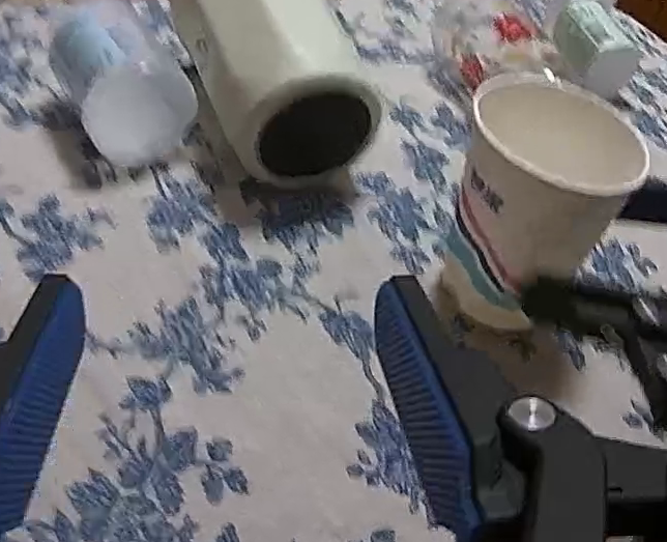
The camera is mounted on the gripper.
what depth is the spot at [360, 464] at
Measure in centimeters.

Looks like 21.0 centimeters.

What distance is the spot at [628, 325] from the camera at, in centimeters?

Depth: 17.1 centimeters.

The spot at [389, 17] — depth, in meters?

Around 0.455 meters.

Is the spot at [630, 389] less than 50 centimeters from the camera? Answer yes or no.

Yes

